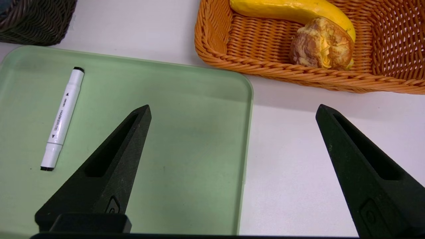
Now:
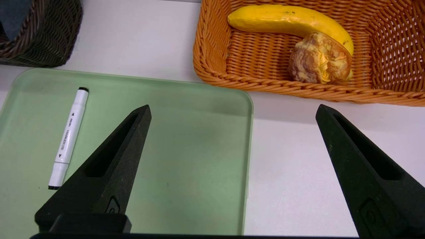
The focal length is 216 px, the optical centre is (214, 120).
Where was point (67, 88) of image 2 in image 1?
[61, 67]
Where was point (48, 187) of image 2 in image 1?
[40, 168]
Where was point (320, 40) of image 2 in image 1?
[322, 25]
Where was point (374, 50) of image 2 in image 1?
[375, 40]
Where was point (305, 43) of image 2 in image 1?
[308, 28]
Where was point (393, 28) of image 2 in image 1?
[395, 18]
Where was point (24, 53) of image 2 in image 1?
[16, 27]
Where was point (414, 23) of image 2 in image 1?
[417, 12]
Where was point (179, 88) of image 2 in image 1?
[178, 72]
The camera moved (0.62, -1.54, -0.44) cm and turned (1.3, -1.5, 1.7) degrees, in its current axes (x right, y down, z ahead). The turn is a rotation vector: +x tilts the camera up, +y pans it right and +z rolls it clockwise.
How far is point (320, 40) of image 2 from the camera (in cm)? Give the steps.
In image 1: (322, 25)
Lens distortion: small
With the camera's turn undone = (322, 25) rotated by (-1.3, 1.5, -1.7) degrees = (325, 26)
Shift in y = 26 - 40 = -14 px
Pixels from centre = 26 - 120 = -94 px
Depth = (focal length * move down - pixels from centre * move ahead) / shift = (216 * (-1.54) - (-94) * (-0.44)) / (-14) = (-332.64 - 41.36) / (-14) = -374 / (-14) = 26.7 cm
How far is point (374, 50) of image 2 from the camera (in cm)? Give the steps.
In image 1: (375, 40)
Lens distortion: small
With the camera's turn undone = (375, 40) rotated by (-1.3, 1.5, -1.7) degrees = (380, 39)
Shift in y = 39 - 50 = -11 px
Pixels from centre = 39 - 120 = -81 px
Depth = (focal length * move down - pixels from centre * move ahead) / shift = (216 * (-1.54) - (-81) * (-0.44)) / (-11) = (-332.64 - 35.64) / (-11) = -368.28 / (-11) = 33.5 cm
